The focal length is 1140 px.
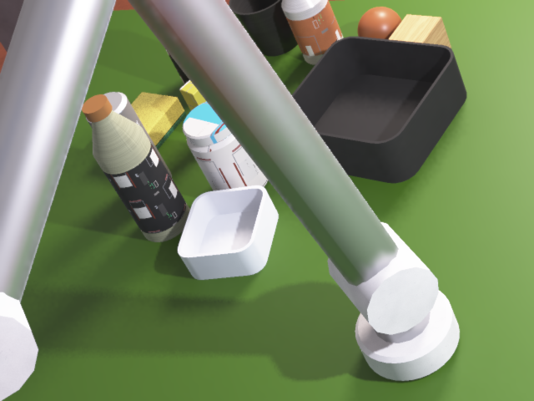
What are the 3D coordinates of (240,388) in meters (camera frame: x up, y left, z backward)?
(-0.185, 0.026, -1.117)

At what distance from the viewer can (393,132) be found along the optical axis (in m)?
1.299

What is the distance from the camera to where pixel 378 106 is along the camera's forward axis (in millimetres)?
1342

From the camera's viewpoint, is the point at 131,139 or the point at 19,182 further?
the point at 131,139

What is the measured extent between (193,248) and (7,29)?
213.8 cm

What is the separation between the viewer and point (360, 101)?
4.467 ft

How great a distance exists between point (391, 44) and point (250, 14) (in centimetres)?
20.9

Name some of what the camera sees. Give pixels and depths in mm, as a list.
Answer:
- jar (219, 151): 1258 mm
- bottle (136, 172): 1249 mm

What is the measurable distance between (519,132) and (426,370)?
0.323m

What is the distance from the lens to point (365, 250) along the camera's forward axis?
954 mm

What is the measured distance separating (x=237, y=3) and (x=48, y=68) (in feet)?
2.687

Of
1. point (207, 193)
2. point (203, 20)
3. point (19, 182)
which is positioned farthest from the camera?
point (207, 193)

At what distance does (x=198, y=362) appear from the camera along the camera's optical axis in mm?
1163

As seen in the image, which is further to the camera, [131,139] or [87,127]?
[87,127]

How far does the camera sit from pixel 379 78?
138.0 cm

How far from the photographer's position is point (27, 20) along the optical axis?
0.707 meters

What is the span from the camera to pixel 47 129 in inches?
27.56

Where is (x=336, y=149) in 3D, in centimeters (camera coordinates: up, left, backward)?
(5.7, -7.7, -125.4)
